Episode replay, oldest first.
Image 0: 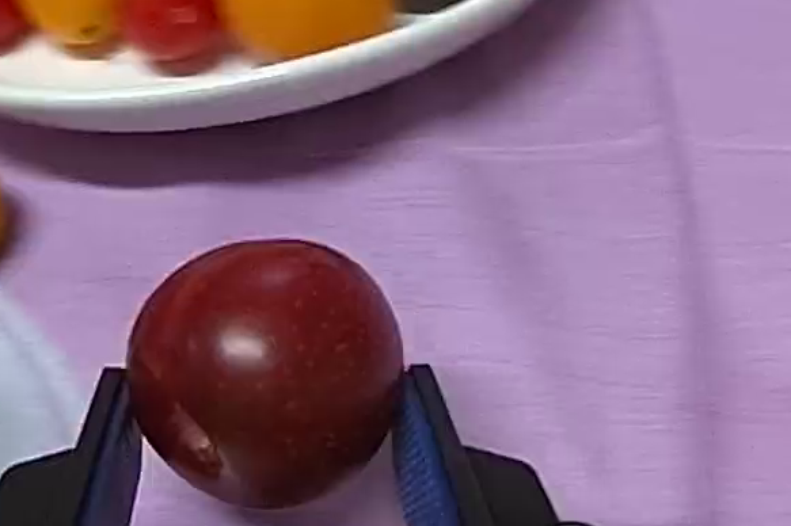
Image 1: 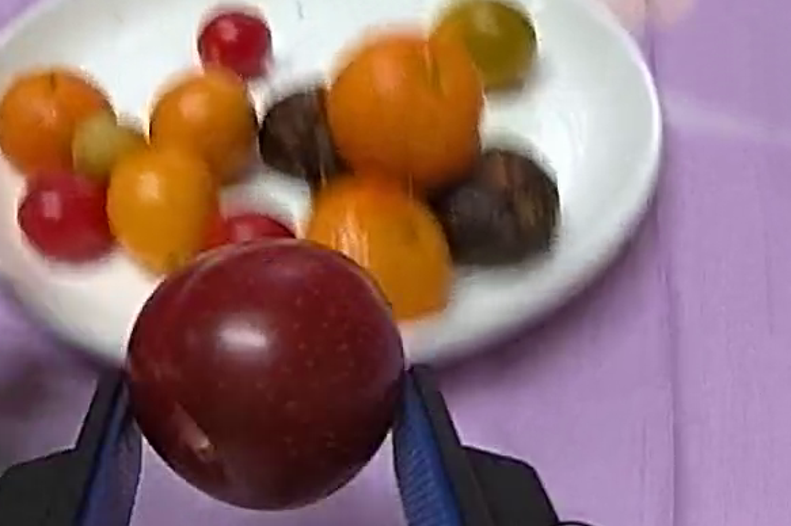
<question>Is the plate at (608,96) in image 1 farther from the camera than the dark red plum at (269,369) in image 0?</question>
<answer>Yes.</answer>
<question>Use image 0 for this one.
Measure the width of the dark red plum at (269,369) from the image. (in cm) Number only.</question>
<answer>3.7</answer>
